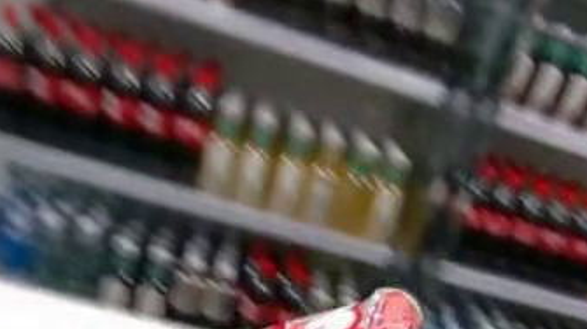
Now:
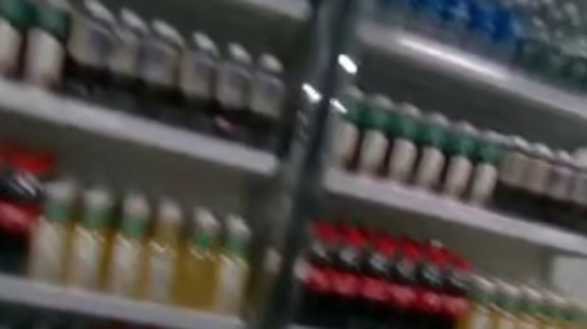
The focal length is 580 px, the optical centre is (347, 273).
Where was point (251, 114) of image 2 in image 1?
[425, 39]
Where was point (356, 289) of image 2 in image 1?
[507, 230]
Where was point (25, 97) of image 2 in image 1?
[206, 8]
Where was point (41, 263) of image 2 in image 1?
[210, 177]
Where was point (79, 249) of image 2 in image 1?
[246, 166]
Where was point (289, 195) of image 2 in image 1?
[459, 131]
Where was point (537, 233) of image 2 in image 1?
out of view
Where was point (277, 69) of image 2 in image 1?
out of view
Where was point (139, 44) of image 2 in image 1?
out of view
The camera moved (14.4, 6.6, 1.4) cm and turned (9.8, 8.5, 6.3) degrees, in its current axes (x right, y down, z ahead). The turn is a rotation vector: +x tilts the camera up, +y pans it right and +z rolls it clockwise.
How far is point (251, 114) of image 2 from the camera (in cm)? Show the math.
Match in image 1: (425, 39)
Lens distortion: small
Without the rotation = (425, 39) rotated by (-9.8, -8.5, -6.3) degrees = (317, 147)
Shift in x = 317 - 251 = 66 px
Pixels from centre = 317 - 347 = -30 px
Depth = (focal length * move right - pixels from centre * move ahead) / shift = (580 * 14.4 - (-30) * 1.4) / 66 = (8352 - (-42)) / 66 = 8394 / 66 = 127.2 cm
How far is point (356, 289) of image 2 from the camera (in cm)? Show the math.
Match in image 1: (507, 230)
Lens distortion: small
Without the rotation = (507, 230) rotated by (-9.8, -8.5, -6.3) degrees = (417, 317)
Shift in x = 417 - 356 = 61 px
Pixels from centre = 417 - 347 = 70 px
Depth = (focal length * move right - pixels from centre * move ahead) / shift = (580 * 14.4 - 70 * 1.4) / 61 = (8352 - 98) / 61 = 8254 / 61 = 135.3 cm
